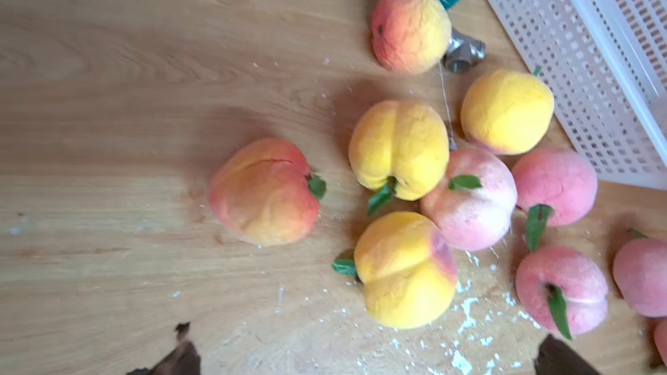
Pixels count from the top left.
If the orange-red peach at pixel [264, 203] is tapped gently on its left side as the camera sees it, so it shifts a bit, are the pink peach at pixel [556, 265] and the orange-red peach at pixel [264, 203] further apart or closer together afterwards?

closer together

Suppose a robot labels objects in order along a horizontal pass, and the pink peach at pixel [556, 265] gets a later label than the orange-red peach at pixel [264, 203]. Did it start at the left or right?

left

